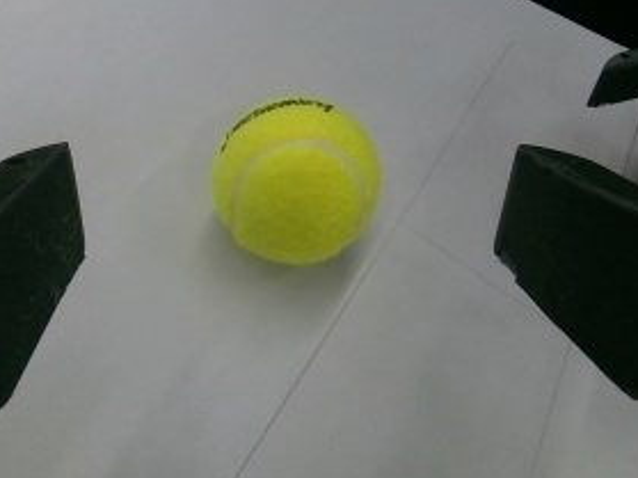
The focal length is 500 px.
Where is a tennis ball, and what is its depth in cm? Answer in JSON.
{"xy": [296, 179], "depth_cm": 17.0}
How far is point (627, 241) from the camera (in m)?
0.07
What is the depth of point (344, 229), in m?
0.18
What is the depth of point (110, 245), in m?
0.21
